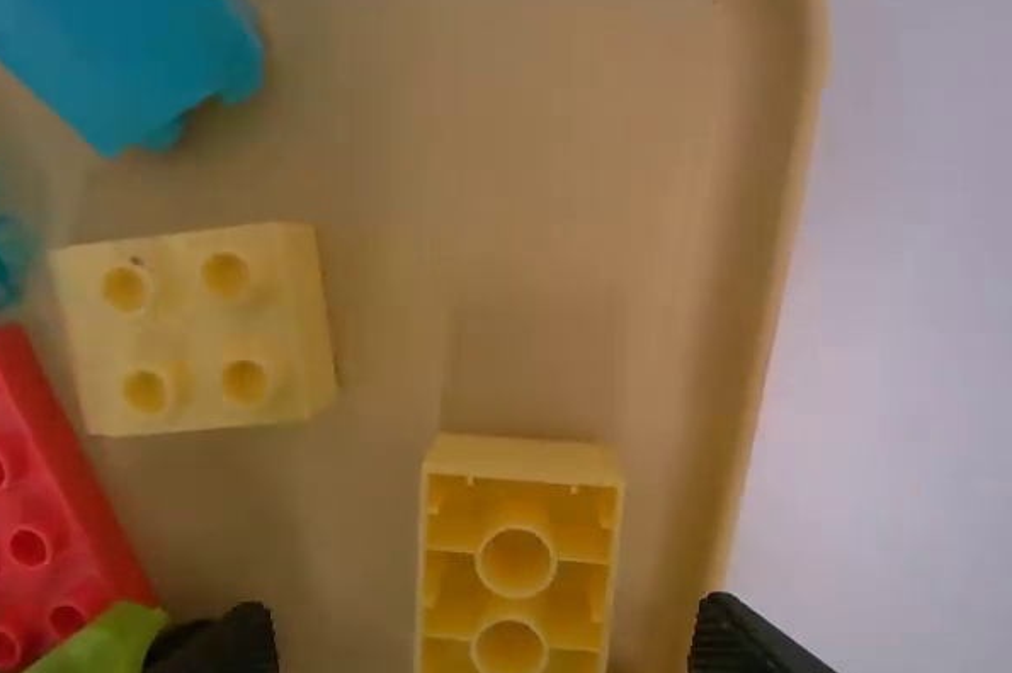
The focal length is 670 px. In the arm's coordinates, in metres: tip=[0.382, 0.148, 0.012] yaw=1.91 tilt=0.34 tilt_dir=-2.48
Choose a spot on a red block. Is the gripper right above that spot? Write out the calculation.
Red block: at (31, 548)
Going straight down, the gripper lands at: (494, 593)
Gap right in the picture ≈ -0.089 m
Gap up in the picture ≈ 0.002 m
Picture right, in the arm's axes = (cos(yaw), sin(yaw)) = (cos(1.91), sin(1.91)) = (-0.333, 0.943)
Picture up, in the arm's axes = (-sin(yaw), cos(yaw)) = (-0.943, -0.333)
Move = gap right * picture right + gap up * picture up = -0.089 * (-0.333, 0.943) + 0.002 * (-0.943, -0.333) = (0.028, -0.085) m
Goal = tip + move = (0.382, 0.148) + (0.028, -0.085) = (0.410, 0.063) m
Length of the move = sqrt(0.028^2 + (-0.085)^2) = 0.089 m
Lined up (within 0.02 m)? 0.089 >= 0.02, so no
